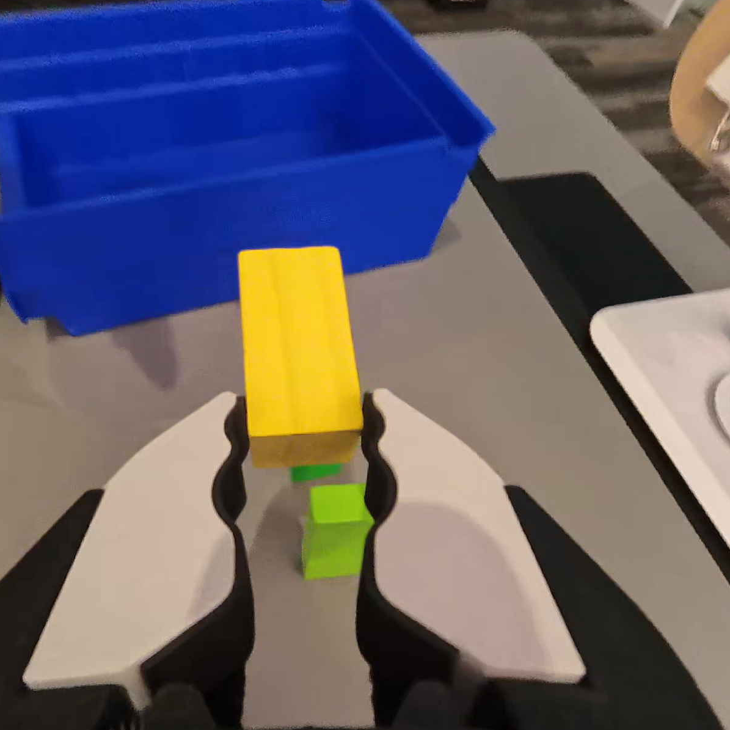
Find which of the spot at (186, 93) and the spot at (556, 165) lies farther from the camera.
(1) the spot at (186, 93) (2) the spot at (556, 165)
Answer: (2)
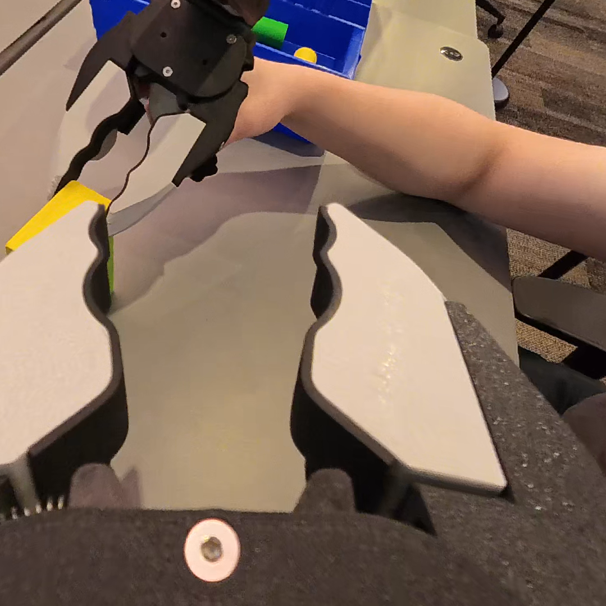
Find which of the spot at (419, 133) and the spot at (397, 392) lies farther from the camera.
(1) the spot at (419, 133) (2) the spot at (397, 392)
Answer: (1)
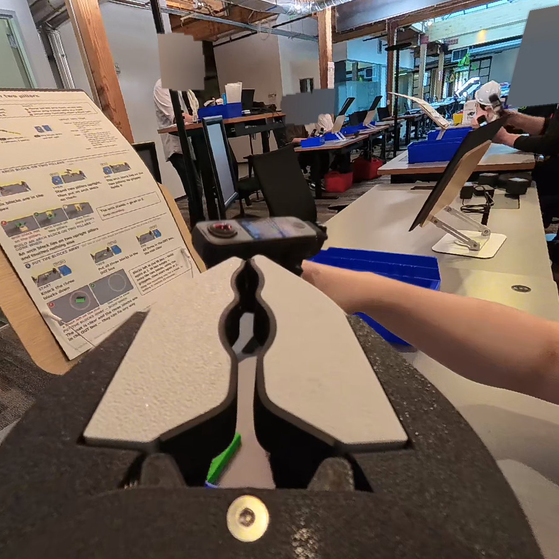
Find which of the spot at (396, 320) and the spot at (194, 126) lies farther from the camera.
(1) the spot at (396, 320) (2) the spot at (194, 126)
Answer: (2)
